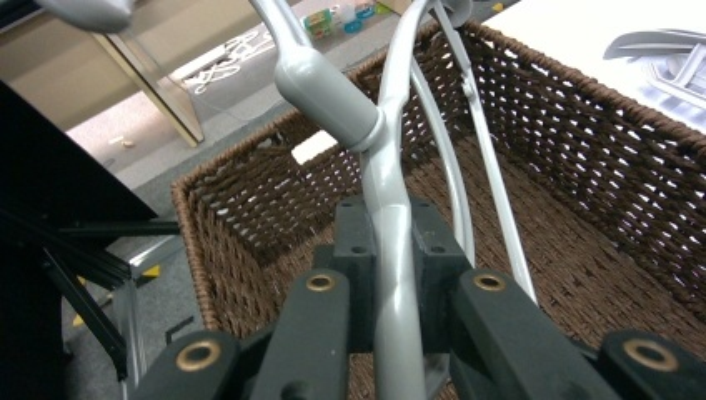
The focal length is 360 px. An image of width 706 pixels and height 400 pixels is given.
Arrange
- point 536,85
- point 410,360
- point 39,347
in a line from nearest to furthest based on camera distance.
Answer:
point 410,360 → point 536,85 → point 39,347

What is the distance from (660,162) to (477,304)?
0.645 feet

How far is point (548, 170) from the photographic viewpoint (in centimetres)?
28.8

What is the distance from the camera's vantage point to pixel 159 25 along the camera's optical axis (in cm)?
119.0

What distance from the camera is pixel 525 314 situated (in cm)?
6.3

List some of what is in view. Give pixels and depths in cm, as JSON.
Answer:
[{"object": "grey bar", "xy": [392, 275], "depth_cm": 8.2}]

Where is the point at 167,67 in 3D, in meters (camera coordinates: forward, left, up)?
(1.294, 0.664, 0.475)

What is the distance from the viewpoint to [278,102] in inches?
61.37

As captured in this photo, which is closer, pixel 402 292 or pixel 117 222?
pixel 402 292

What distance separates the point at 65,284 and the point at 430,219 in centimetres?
128.9

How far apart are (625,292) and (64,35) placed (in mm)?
1458

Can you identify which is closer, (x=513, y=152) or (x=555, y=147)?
(x=555, y=147)

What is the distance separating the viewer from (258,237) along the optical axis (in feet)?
1.078

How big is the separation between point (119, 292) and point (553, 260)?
4.474ft

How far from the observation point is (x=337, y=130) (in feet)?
0.296

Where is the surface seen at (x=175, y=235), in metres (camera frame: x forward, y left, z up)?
(1.286, 0.628, -0.133)

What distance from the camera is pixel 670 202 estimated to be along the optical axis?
20.2 centimetres

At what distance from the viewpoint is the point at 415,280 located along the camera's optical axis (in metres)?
0.083
